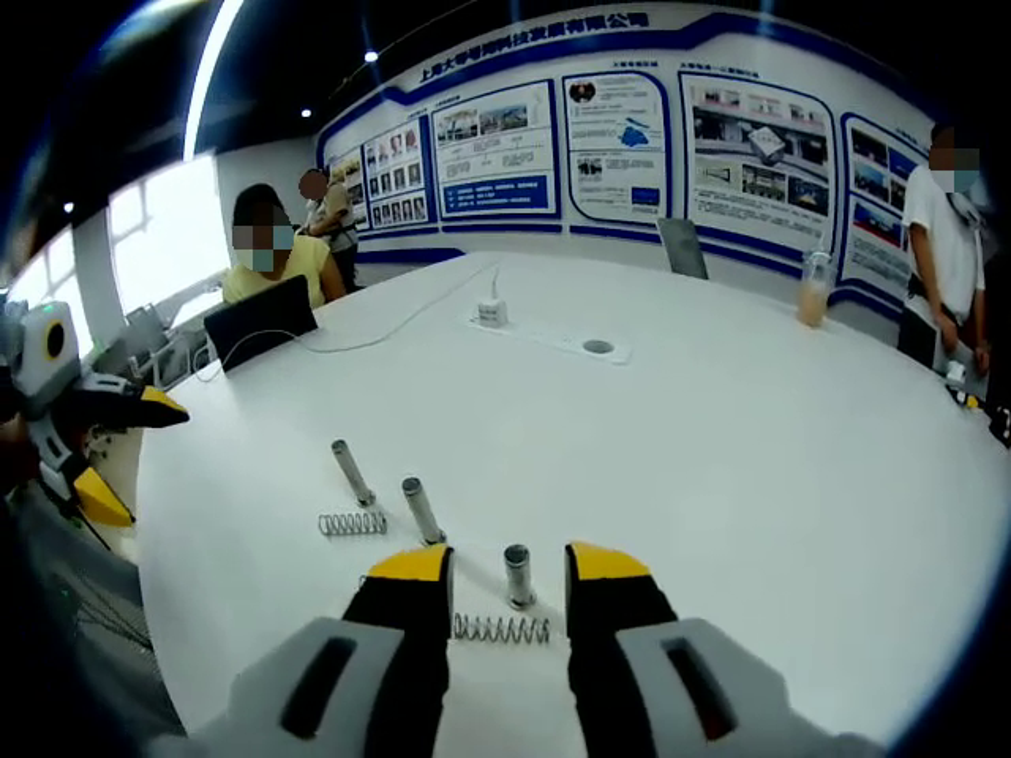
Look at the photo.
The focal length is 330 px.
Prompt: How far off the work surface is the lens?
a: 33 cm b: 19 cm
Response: b

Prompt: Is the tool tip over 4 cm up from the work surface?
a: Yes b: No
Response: a

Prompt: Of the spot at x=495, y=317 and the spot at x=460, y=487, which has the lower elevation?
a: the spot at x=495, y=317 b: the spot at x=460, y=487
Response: b

